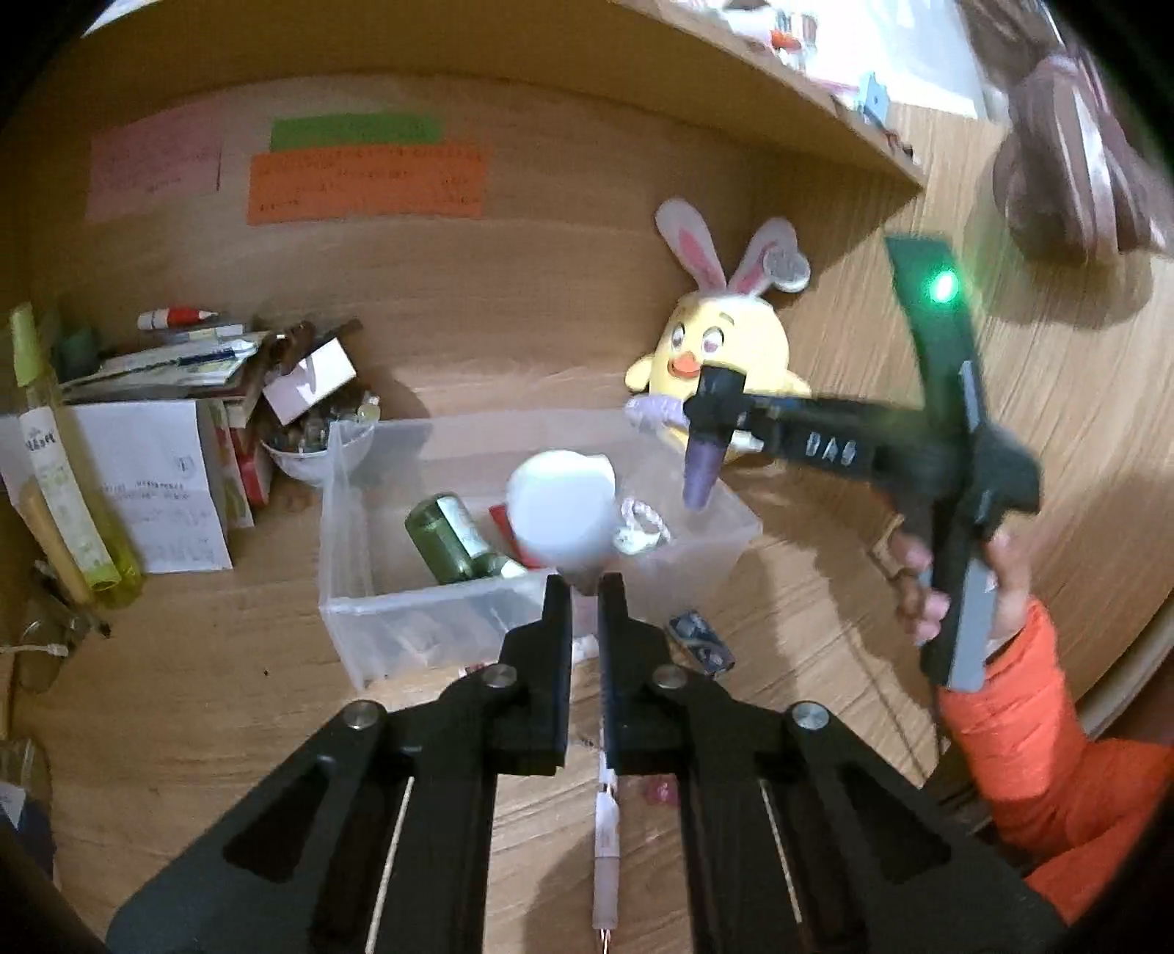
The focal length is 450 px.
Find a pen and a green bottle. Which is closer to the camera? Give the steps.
Pen: at (606, 845), depth: about 15.8 cm
Green bottle: at (448, 540), depth: about 25.6 cm
Depths: 15.8 < 25.6
Closer to the camera: pen
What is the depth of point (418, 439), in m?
0.312
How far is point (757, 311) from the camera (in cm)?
40.3
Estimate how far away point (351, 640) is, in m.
0.185
